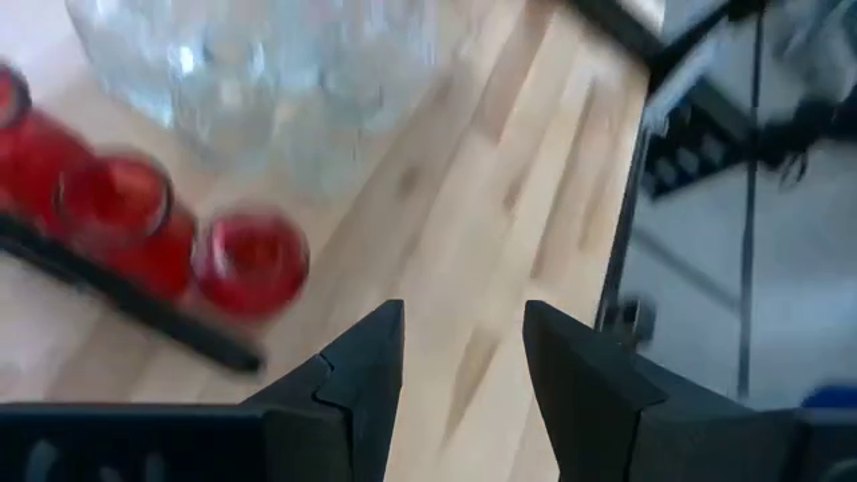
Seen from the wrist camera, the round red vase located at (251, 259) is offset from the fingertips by 8.7 cm to the left.
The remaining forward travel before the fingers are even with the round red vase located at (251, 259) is 7.4 cm.
